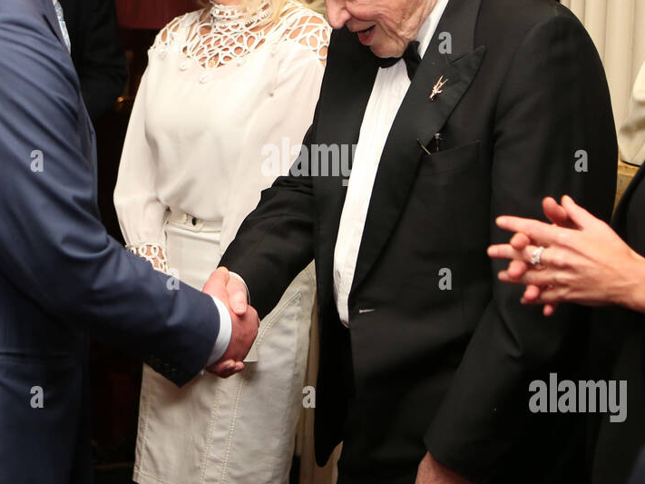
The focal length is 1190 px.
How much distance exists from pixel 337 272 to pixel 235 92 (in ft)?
2.44

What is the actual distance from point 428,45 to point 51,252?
31.6 inches

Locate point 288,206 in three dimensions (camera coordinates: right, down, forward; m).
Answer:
(-0.07, -0.08, 2.55)

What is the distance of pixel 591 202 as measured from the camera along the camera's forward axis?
2.12 metres

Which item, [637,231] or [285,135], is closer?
[637,231]

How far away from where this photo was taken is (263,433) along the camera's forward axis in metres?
2.89

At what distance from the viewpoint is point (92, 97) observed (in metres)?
4.00

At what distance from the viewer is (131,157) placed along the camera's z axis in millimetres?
3107

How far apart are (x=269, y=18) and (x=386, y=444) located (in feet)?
4.11

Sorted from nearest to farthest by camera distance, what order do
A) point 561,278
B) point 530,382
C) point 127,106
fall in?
1. point 561,278
2. point 530,382
3. point 127,106

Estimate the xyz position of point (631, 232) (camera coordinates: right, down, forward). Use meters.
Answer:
(0.48, -0.01, 1.85)

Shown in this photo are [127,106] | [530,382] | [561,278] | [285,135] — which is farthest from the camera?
[127,106]

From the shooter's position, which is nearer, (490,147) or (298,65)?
(490,147)

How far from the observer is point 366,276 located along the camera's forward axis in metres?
2.19

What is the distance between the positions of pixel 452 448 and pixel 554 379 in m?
0.23

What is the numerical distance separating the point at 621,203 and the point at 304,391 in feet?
4.66

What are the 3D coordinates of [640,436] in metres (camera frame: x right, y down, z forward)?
(0.46, 0.28, 1.72)

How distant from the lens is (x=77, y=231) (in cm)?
189

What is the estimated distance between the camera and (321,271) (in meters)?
2.32

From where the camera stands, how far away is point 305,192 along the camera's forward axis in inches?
101

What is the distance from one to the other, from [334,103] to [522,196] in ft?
1.84

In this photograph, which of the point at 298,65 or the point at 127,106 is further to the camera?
the point at 127,106

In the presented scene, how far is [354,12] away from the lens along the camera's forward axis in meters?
2.21
